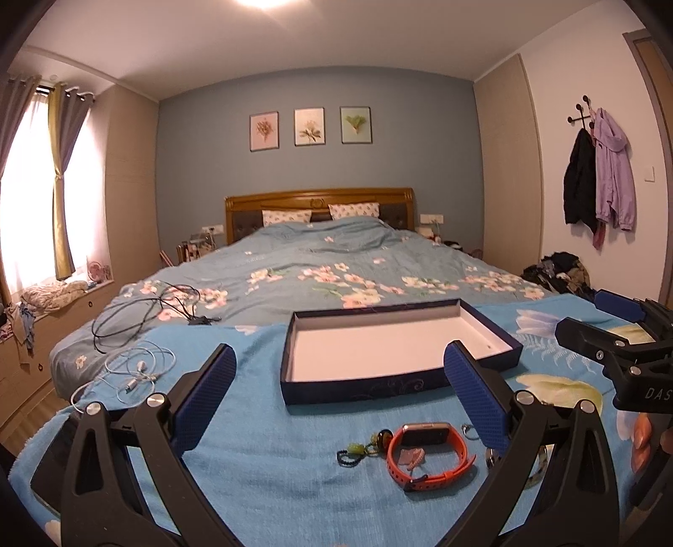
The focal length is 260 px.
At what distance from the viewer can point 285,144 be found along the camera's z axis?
224.6cm

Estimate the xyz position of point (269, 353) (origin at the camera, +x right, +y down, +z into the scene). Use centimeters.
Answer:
(-9.7, 11.4, 33.9)

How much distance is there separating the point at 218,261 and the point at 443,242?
2085 millimetres

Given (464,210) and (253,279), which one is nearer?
(253,279)

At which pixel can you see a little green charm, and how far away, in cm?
(358, 450), 17.7 cm

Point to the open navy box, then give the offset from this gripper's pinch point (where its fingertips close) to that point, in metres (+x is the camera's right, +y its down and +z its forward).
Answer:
[395,349], offset (0.079, 0.075, 0.215)

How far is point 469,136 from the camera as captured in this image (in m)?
2.249

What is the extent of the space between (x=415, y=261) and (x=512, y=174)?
1602mm

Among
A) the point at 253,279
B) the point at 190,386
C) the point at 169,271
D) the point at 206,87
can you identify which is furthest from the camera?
the point at 206,87

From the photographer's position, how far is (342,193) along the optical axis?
7.559ft

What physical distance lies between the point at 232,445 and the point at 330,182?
7.834ft

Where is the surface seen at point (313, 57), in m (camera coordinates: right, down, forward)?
(-0.248, -2.047, 1.846)

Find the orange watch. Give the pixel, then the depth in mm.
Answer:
(428, 456), 168 mm

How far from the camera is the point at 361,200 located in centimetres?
230.7

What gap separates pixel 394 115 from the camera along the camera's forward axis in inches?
86.53

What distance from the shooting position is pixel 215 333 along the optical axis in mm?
394

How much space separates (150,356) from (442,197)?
2647mm

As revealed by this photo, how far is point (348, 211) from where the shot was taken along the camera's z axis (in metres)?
2.186

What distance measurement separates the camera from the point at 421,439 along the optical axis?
180 millimetres

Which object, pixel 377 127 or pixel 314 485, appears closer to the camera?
pixel 314 485
